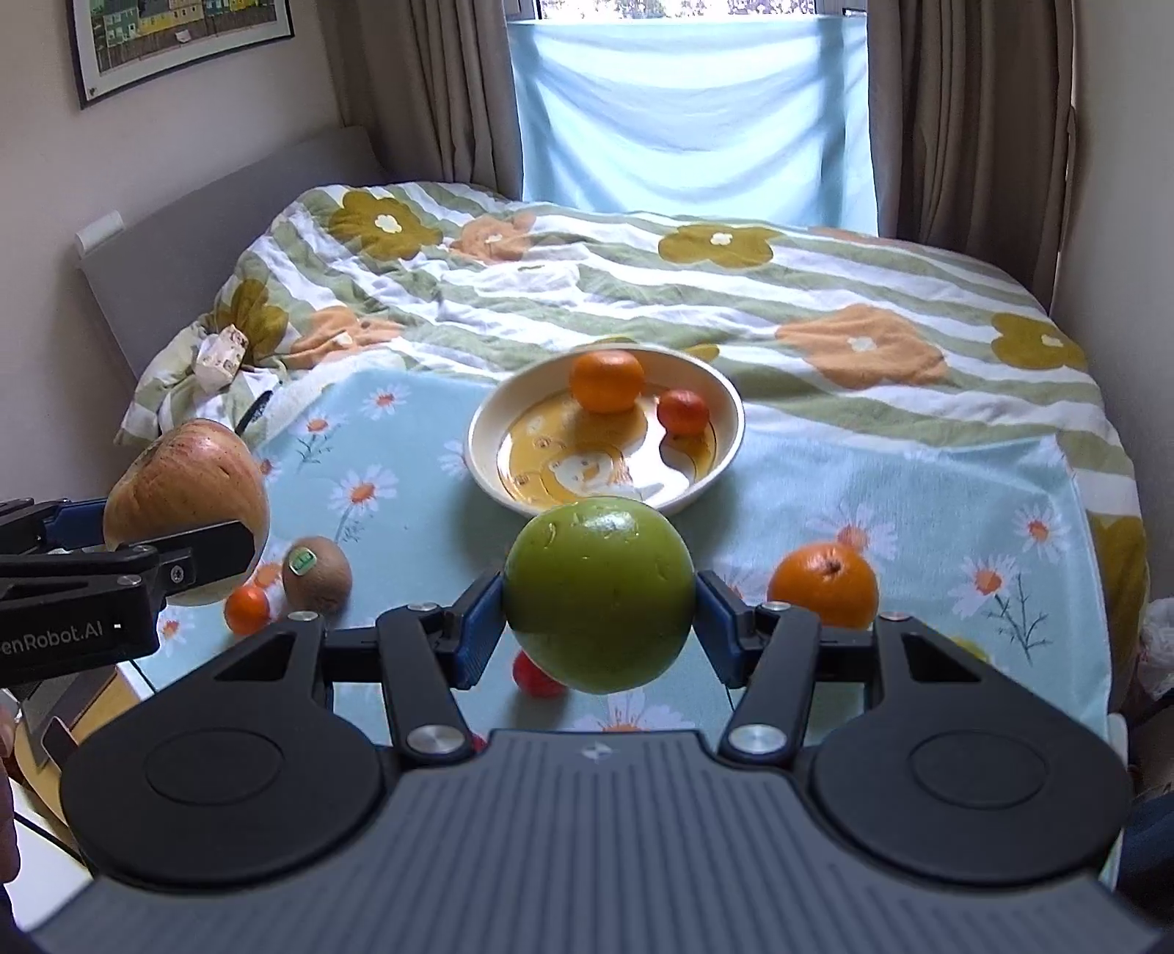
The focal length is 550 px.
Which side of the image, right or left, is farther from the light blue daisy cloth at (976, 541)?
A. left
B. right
A
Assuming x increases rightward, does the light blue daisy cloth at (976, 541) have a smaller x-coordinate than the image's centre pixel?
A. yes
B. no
B
